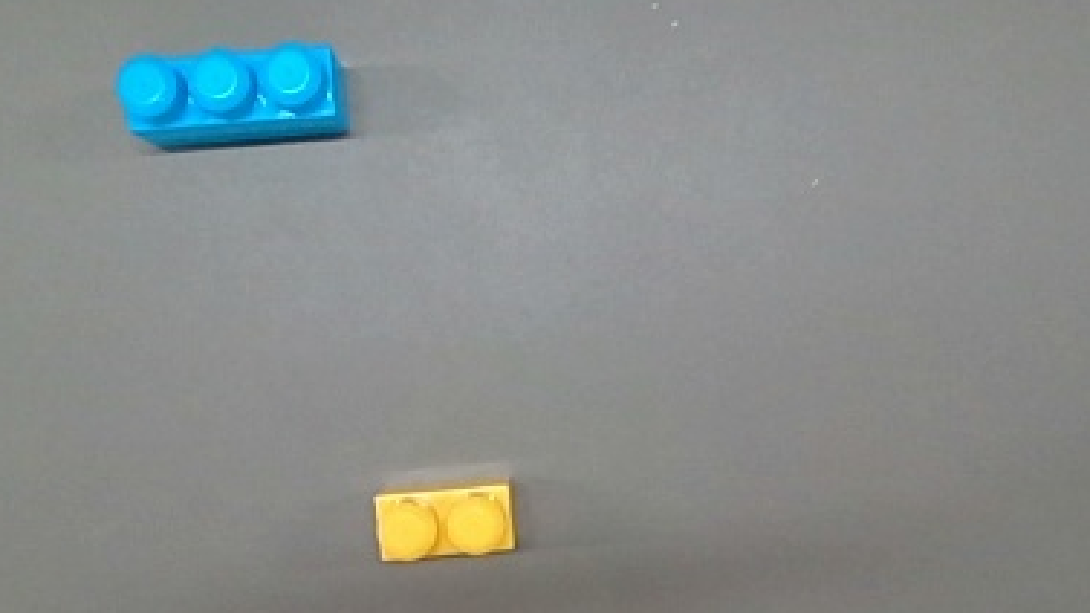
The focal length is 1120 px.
1. Suppose the longer blue three-stud brick near column 224, row 96 slid a tiny bit left within the picture. Would its on-screen distance from the yellow block near column 423, row 524 grow?
Yes
2. To touch the longer blue three-stud brick near column 224, row 96 and then the yellow block near column 423, row 524, should the gripper travel to the left or right?
Right
